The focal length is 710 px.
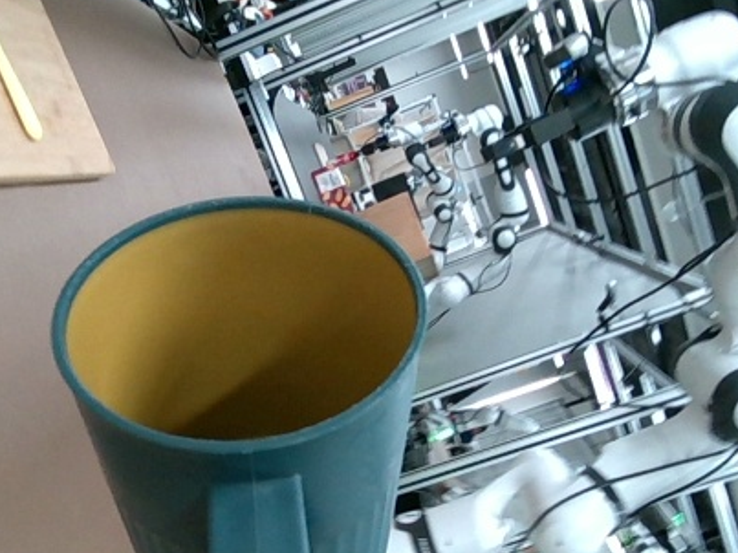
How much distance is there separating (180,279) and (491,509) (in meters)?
1.083

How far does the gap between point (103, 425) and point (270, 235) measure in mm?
72

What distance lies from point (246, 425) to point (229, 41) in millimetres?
1552

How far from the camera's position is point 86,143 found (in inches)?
27.09

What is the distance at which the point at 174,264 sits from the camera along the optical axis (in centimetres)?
18.2

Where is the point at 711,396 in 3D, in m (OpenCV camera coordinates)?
(0.513, 0.182, 1.091)

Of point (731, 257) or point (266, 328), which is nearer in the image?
point (266, 328)

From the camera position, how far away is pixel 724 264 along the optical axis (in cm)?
101.7

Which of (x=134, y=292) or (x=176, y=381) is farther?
(x=176, y=381)

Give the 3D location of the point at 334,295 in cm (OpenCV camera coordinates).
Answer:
(-1.0, 0.5, 19.1)

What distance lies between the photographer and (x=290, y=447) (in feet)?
0.414

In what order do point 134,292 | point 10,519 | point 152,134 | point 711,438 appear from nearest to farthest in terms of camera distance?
point 134,292, point 10,519, point 152,134, point 711,438

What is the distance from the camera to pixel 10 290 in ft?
1.622

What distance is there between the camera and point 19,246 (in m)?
0.528

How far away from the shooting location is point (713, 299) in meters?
1.092

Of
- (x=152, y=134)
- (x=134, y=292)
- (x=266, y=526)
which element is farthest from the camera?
(x=152, y=134)

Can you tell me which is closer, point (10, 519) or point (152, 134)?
point (10, 519)

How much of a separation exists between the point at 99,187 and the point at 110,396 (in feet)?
1.961

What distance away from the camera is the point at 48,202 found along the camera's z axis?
1.972ft

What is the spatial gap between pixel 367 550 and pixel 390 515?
13 millimetres

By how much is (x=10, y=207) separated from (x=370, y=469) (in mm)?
490

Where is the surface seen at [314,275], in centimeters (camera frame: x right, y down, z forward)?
(-1.5, 0.0, 19.1)

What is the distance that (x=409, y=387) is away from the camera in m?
0.148
